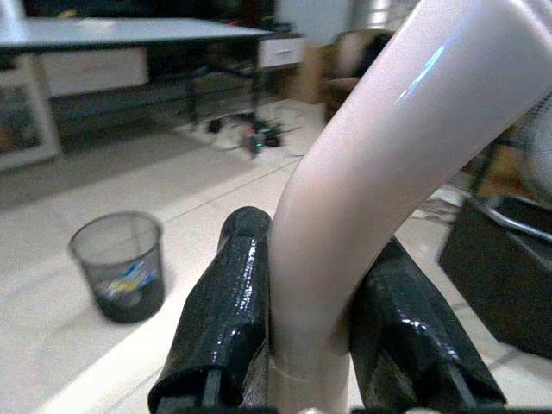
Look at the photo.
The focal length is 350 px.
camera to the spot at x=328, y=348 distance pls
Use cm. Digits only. 7.2
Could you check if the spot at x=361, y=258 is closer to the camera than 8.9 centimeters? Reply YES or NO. YES
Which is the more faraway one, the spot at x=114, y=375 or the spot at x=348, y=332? spot at x=114, y=375
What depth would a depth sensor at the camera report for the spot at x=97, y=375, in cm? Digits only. 81.9
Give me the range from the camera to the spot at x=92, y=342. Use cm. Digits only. 88.2
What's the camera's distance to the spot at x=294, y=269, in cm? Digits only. 6.6
